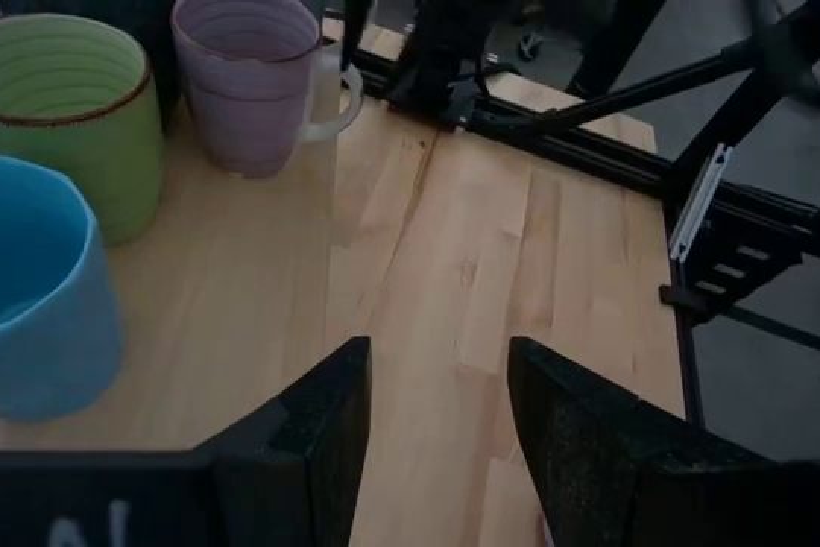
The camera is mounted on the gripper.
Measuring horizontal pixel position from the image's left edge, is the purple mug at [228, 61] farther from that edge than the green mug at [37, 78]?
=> yes
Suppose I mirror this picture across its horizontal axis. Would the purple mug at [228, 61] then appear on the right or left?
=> left
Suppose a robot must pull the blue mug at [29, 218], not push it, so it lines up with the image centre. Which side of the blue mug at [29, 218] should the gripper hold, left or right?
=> right
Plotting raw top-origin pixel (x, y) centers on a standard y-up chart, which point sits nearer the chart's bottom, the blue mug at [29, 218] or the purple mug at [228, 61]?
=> the purple mug
